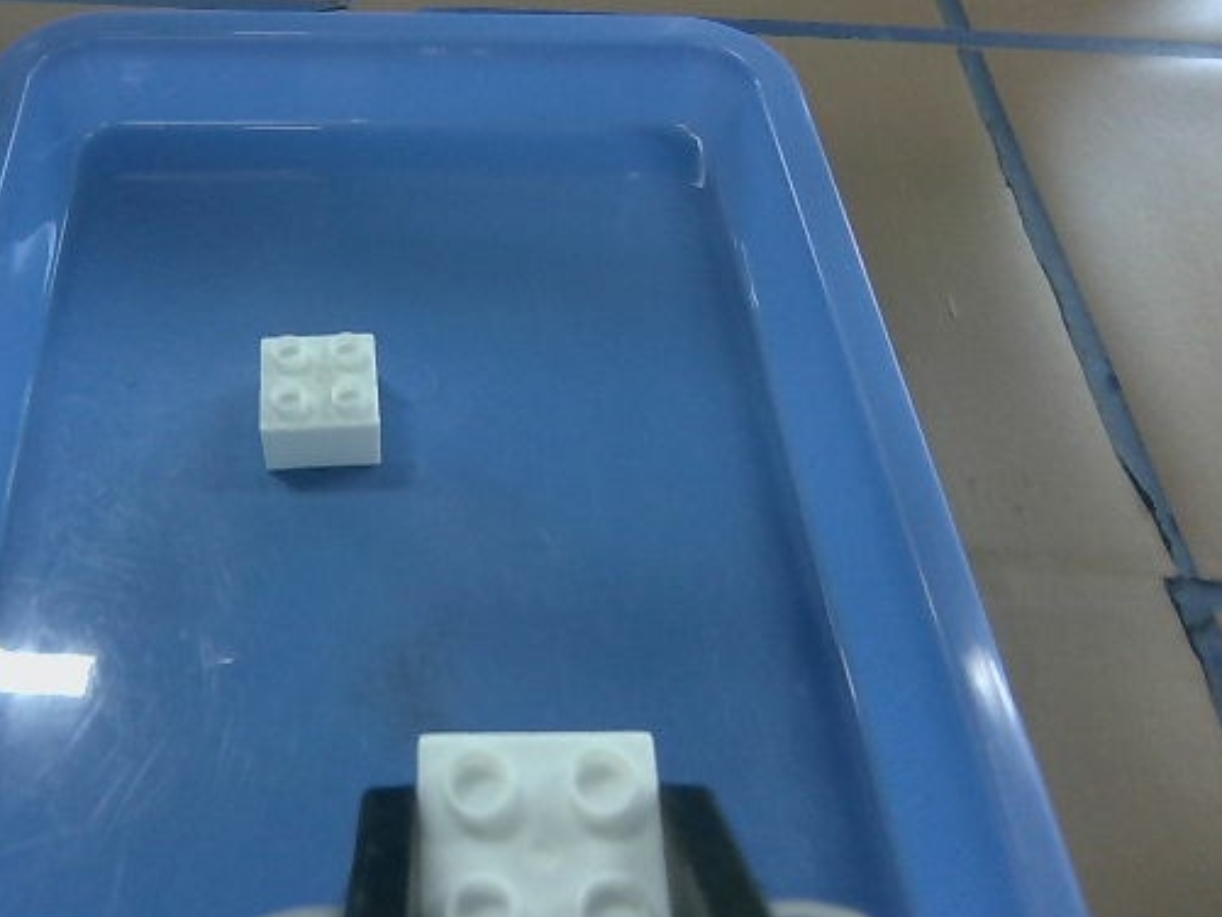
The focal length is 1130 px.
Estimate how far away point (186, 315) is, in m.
0.349
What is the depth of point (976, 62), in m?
0.442
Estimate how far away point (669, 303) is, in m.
0.360
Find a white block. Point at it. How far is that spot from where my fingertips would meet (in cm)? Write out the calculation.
Where the fingertips would meet: at (537, 857), depth ≈ 16.0 cm
White block: at (315, 376), depth ≈ 31.3 cm
Ahead = object depth - fingertip depth = 31.3 - 16.0 = 15.3 cm
Right of the fingertips ≈ -5.0 cm
Down from the fingertips ≈ -7.8 cm
Straight-line distance = √(ahead² + right² + down²) = √(15.3² + (-5.0)² + (-7.8)²) = 17.9 cm
